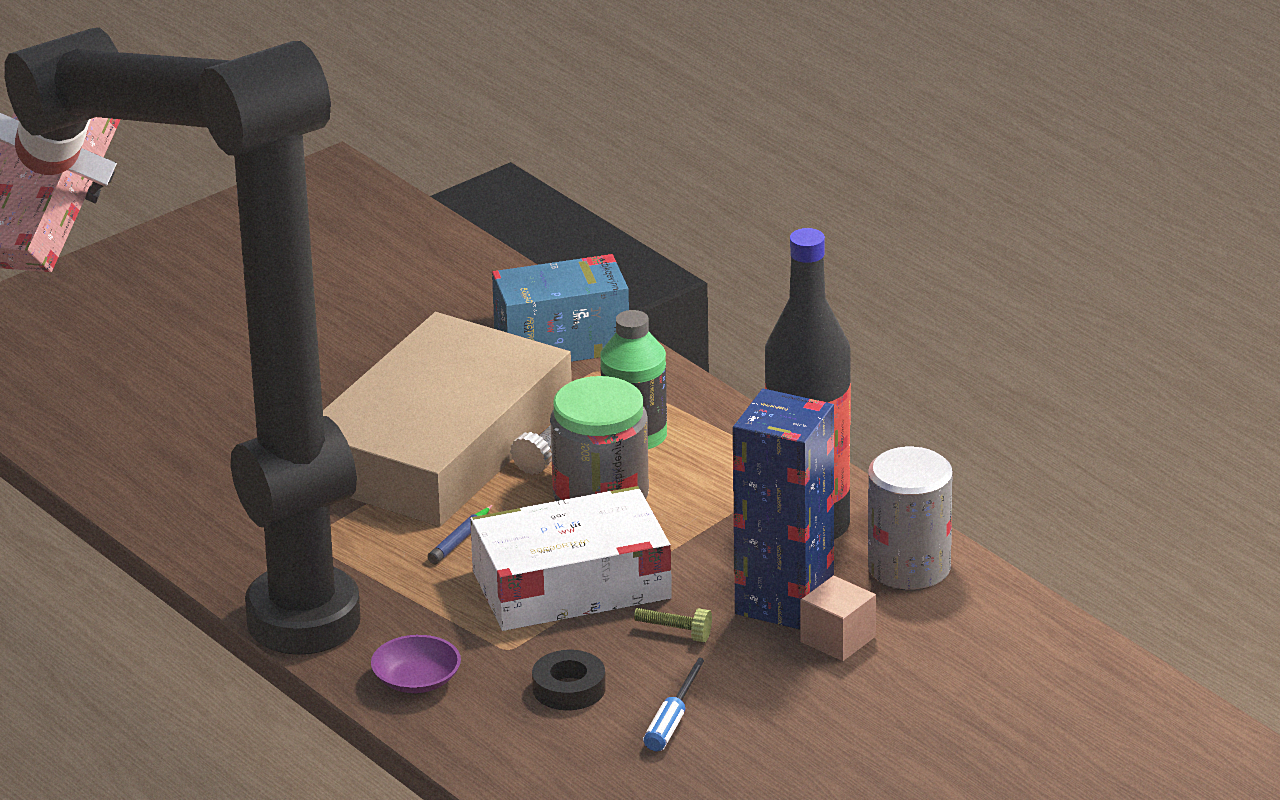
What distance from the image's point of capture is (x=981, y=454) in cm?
640.8

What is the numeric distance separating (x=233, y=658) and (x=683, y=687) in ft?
5.767

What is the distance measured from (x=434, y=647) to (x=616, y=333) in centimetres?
40.2

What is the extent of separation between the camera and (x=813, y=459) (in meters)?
4.406

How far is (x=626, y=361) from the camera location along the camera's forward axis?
468.4 cm

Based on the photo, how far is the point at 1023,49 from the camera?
728.6 cm

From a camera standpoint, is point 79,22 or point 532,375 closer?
point 532,375

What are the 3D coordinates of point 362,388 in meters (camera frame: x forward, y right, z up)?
(4.721, -0.257, 0.011)

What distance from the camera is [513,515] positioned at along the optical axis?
4.540 metres

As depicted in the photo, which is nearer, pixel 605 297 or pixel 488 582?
pixel 488 582

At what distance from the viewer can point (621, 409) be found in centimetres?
459.6

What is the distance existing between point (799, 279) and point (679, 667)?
0.356 metres

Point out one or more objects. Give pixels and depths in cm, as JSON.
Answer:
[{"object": "box", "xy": [782, 504], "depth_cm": 442.1}, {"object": "jar", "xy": [598, 438], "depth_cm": 458.7}]

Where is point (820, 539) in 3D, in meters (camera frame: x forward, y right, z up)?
(4.469, 0.158, -0.122)

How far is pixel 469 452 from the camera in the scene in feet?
15.233

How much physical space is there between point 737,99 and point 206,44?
0.785 m

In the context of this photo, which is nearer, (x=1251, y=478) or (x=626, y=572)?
(x=626, y=572)

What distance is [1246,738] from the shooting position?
4339mm
